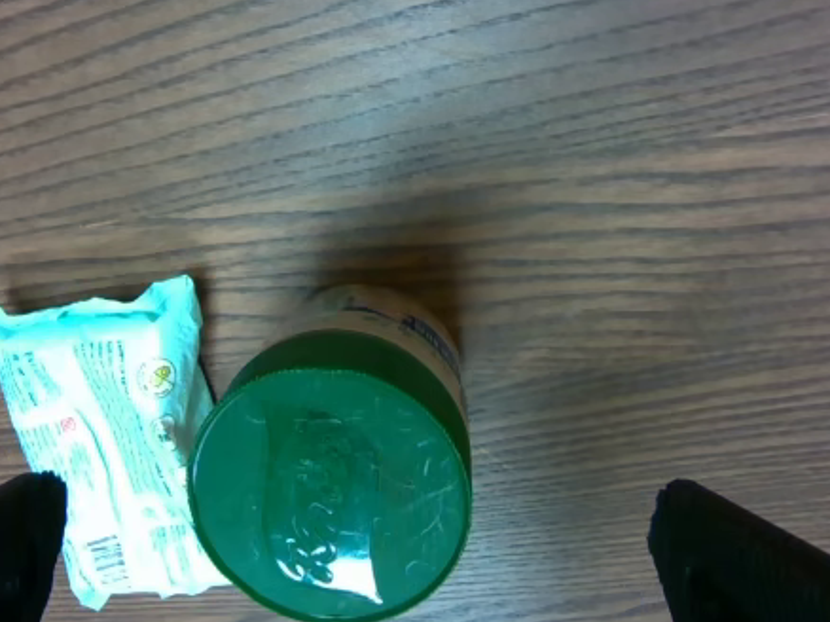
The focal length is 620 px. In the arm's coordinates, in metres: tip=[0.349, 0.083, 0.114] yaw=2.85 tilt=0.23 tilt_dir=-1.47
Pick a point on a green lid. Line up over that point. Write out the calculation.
Green lid: pixel (332, 495)
Spot straight below the gripper: (377, 413)
Gap right in the image ≈ -0.010 m
Gap up in the image ≈ -0.020 m
Image right, in the arm's axes = (cos(yaw), sin(yaw)) = (cos(2.85), sin(2.85)) = (-0.958, 0.287)
Image up, in the arm's axes = (-sin(yaw), cos(yaw)) = (-0.287, -0.958)
Move = gap right × image right + gap up × image up = -0.010 × (-0.958, 0.287) + (-0.020) × (-0.287, -0.958) = (0.015, 0.016) m
Goal = tip + move = (0.349, 0.083) + (0.015, 0.016) = (0.364, 0.099) m
Length of the move = √(0.015² + 0.016²) = 0.022 m
Lined up already (within 0.02 m)? 0.022 ≥ 0.02, so no
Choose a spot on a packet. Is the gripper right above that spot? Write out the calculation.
Packet: pixel (95, 359)
Spot straight below the gripper: (377, 413)
Gap right in the image ≈ -0.095 m
Gap up in the image ≈ -0.013 m (measured parallel to the ground, though from here the point appears above the landing spot)
Image right, in the arm's axes = (cos(yaw), sin(yaw)) = (cos(2.85), sin(2.85)) = (-0.958, 0.287)
Image up, in the arm's axes = (-sin(yaw), cos(yaw)) = (-0.287, -0.958)
Move = gap right × image right + gap up × image up = -0.095 × (-0.958, 0.287) + (-0.013) × (-0.287, -0.958) = (0.095, -0.015) m
Goal = tip + move = (0.349, 0.083) + (0.095, -0.015) = (0.444, 0.068) m
Length of the move = √(0.095² + (-0.015)²) = 0.096 m
Lined up (within 0.02 m)? 0.096 ≥ 0.02, so no
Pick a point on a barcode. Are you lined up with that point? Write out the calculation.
Barcode: pixel (105, 548)
Spot straight below the gripper: (377, 413)
Gap right in the image ≈ -0.105 m
Gap up in the image ≈ -0.091 m
Image right, in the arm's axes = (cos(yaw), sin(yaw)) = (cos(2.85), sin(2.85)) = (-0.958, 0.287)
Image up, in the arm's axes = (-sin(yaw), cos(yaw)) = (-0.287, -0.958)
Move = gap right × image right + gap up × image up = -0.105 × (-0.958, 0.287) + (-0.091) × (-0.287, -0.958) = (0.127, 0.057) m
Goal = tip + move = (0.349, 0.083) + (0.127, 0.057) = (0.476, 0.140) m
Length of the move = √(0.127² + 0.057²) = 0.139 m
Lined up (within 0.02 m)? 0.139 ≥ 0.02, so no
